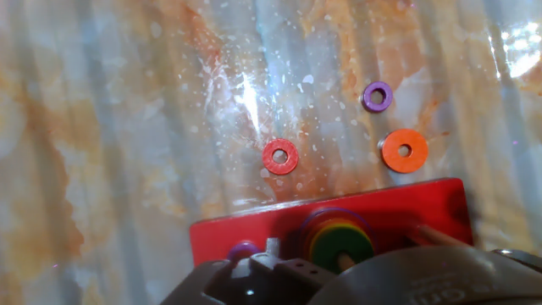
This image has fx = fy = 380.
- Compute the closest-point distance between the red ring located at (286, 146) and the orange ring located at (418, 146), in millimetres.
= 57
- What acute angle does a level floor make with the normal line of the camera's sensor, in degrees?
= 89
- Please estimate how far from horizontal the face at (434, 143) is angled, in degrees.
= 0
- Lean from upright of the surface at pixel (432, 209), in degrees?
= 89
